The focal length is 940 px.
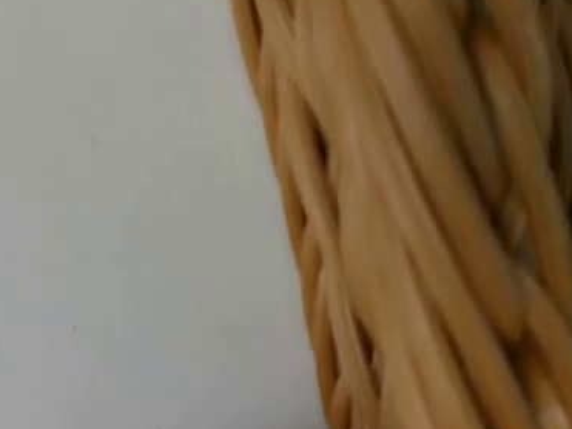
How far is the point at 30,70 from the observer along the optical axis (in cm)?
11.9

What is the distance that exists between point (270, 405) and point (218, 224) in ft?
0.086

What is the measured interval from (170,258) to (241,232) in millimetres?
11

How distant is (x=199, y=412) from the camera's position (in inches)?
4.93

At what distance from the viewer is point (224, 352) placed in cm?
12.7

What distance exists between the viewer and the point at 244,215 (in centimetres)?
13.0

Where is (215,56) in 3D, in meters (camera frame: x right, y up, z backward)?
(-0.010, 0.021, -0.130)

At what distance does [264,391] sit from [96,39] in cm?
5.2

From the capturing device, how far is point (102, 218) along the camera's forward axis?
0.122 meters

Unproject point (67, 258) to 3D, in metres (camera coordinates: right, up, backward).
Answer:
(-0.028, -0.006, -0.119)

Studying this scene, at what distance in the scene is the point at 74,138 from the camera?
121 millimetres

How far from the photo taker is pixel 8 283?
11.6cm

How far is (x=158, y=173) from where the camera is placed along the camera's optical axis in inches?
4.92

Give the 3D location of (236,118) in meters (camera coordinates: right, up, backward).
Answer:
(-0.007, 0.013, -0.130)

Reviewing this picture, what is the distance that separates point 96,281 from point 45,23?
0.033 m

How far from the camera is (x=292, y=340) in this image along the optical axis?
0.433 ft
